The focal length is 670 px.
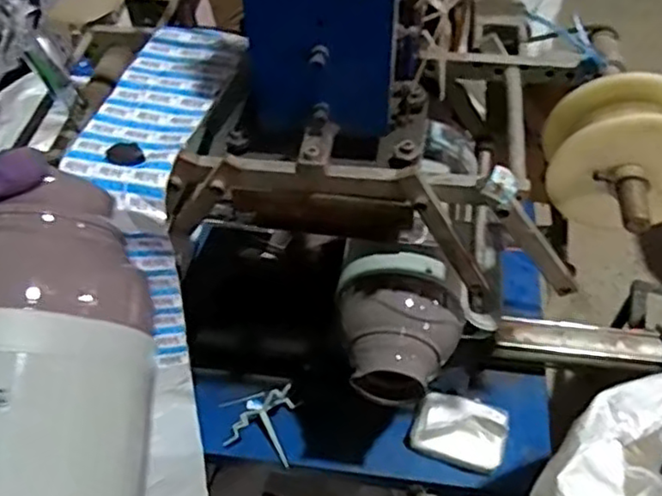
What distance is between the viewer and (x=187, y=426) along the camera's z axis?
30.21 inches

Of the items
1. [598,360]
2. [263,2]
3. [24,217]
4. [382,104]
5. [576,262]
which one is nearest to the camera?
[24,217]

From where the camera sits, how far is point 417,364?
2.370 ft

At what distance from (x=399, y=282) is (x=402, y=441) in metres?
0.319

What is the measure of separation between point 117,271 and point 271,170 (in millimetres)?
228

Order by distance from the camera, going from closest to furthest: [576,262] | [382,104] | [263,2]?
[263,2] → [382,104] → [576,262]

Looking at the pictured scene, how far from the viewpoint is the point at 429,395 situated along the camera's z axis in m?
0.954

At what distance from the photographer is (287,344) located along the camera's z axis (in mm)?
979

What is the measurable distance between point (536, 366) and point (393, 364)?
16.43 inches

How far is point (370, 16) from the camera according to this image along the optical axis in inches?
21.47

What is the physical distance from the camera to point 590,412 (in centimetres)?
65.3

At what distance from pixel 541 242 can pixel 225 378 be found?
579 millimetres

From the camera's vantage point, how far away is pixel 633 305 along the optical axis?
137.6cm

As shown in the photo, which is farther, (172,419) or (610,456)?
(172,419)

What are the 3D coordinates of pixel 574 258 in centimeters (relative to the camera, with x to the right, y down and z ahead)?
(70.6, 3.1, 194.2)

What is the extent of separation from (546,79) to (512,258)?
1.605 ft

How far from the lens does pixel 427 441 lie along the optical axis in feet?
3.052

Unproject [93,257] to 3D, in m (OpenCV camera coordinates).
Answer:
(-0.146, 0.006, 0.414)

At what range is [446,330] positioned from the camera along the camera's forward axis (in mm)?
747

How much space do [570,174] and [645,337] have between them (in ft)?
1.543

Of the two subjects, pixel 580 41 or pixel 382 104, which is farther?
pixel 580 41

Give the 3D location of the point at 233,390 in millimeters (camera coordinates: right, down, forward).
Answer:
(-149, 216, 1019)

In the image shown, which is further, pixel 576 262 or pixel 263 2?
pixel 576 262
